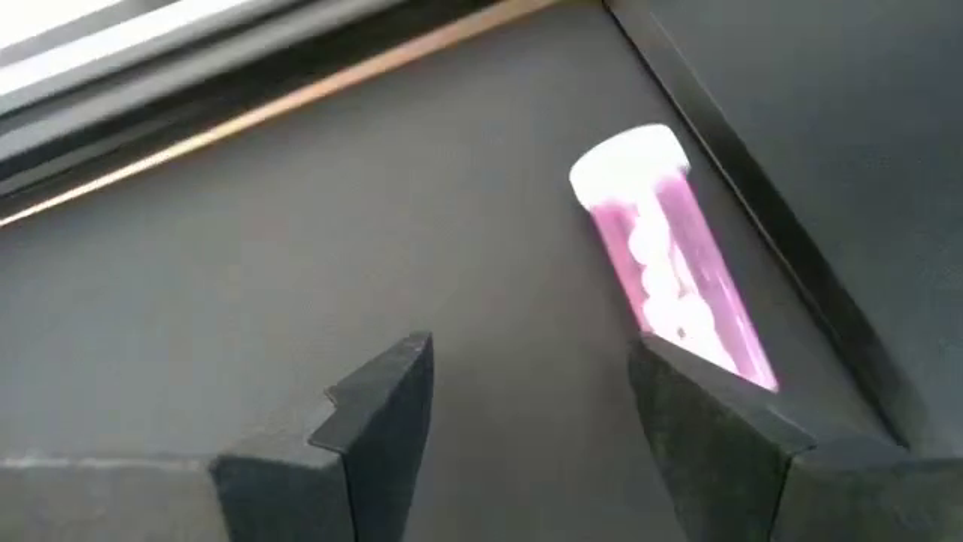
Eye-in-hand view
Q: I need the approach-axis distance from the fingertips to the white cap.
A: Roughly 2.4 centimetres.
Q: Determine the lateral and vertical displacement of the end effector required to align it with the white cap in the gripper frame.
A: About 2.5 centimetres to the right and 4.1 centimetres up.
